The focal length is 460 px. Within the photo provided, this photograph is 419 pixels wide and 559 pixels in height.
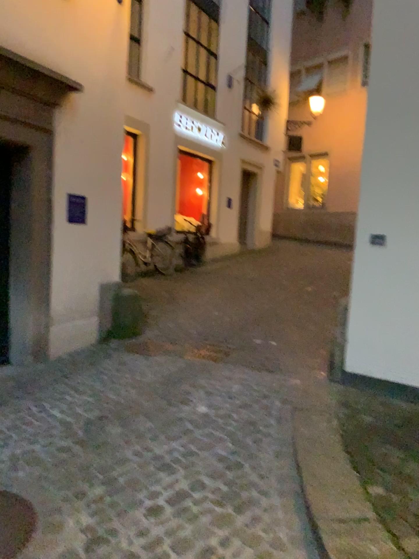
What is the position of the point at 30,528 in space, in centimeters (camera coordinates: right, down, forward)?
(-78, 111, 202)

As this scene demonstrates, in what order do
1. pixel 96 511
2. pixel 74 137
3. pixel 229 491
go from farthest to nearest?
1. pixel 74 137
2. pixel 229 491
3. pixel 96 511

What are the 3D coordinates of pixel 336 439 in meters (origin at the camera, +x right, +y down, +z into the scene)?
(0.75, 0.97, 2.72)

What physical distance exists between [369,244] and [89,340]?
9.54 feet

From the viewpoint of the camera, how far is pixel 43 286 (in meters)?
4.33

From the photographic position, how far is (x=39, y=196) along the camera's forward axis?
421 centimetres

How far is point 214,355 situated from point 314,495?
2.70m

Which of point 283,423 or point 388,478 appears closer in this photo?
point 388,478

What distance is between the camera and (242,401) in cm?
338

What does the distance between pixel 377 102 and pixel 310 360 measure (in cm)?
248

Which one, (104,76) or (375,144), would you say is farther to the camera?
(104,76)

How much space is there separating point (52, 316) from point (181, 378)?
148cm

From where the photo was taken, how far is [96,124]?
15.5 feet

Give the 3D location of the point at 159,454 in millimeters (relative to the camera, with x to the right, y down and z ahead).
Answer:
(-279, 1021, 2613)

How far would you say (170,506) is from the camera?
2158mm

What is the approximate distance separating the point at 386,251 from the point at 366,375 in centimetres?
97

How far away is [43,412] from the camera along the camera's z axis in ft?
10.3

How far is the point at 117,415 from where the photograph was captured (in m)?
3.13

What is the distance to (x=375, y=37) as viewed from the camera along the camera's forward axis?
3.39m

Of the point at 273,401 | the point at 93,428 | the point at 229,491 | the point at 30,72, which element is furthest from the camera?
the point at 30,72

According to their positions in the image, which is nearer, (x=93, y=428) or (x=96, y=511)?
(x=96, y=511)

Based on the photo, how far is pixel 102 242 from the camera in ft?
16.3

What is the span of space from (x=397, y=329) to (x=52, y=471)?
2516mm
